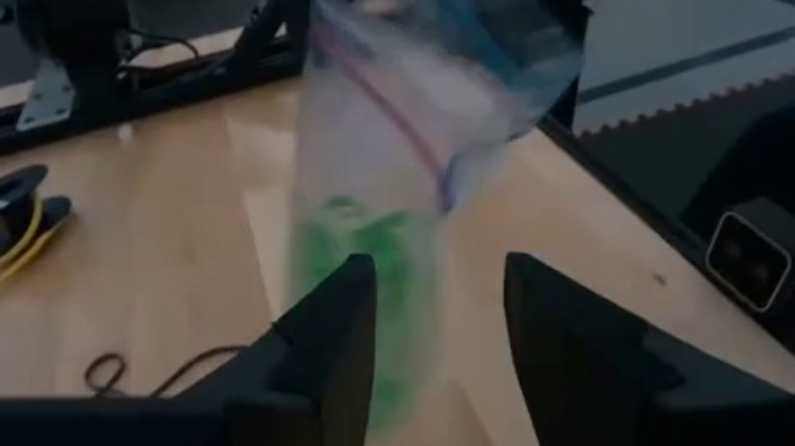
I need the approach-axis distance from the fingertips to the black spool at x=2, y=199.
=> The approach-axis offset between the TCP and the black spool at x=2, y=199 is 283 mm.
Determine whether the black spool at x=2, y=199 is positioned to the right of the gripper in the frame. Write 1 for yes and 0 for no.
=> 0
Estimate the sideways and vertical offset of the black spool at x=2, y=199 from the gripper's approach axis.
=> The sideways and vertical offset from the gripper's axis to the black spool at x=2, y=199 is 298 mm to the left and 99 mm down.
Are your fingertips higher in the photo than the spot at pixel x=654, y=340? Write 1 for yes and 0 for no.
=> 1.
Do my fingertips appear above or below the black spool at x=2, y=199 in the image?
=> In the image, the fingertips are below the black spool at x=2, y=199.
